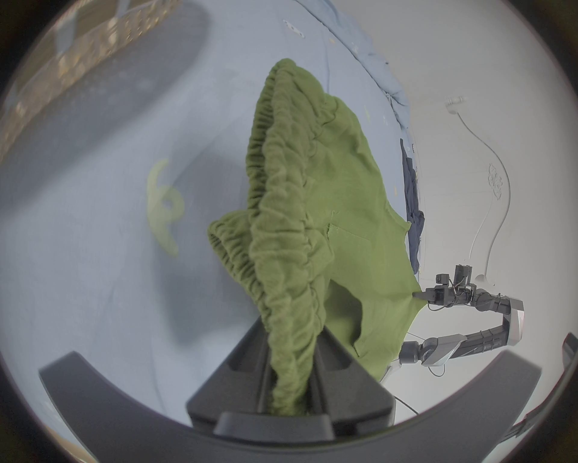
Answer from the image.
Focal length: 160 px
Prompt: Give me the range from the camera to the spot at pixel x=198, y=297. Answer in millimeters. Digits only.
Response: 85

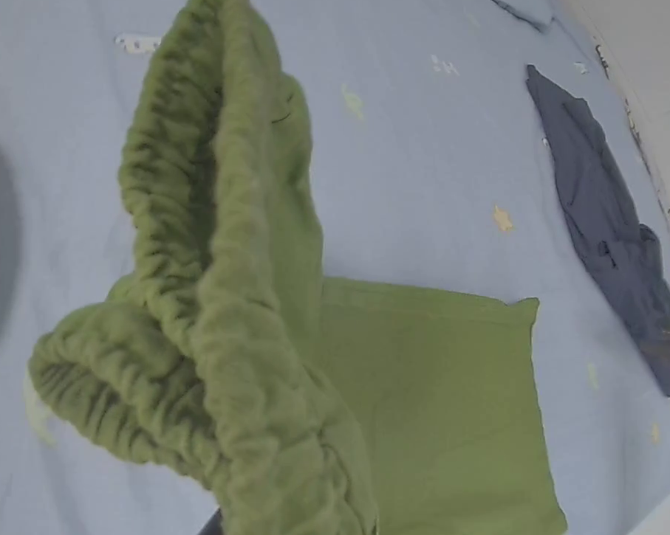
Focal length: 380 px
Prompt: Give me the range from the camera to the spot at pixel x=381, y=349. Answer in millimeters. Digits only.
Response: 320

